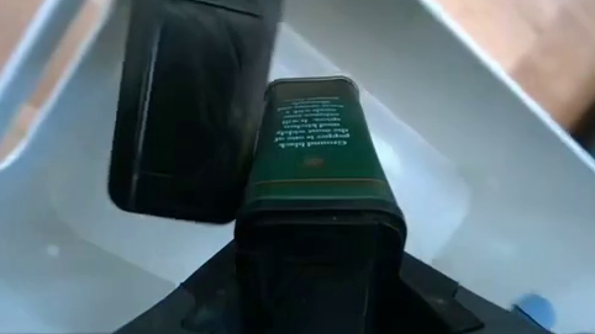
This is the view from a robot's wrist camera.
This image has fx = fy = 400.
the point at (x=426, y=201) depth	8 in.
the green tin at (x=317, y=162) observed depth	3 in.
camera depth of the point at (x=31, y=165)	6 in.
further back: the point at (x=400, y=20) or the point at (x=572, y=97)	The point at (x=572, y=97).
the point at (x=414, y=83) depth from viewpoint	8 in.
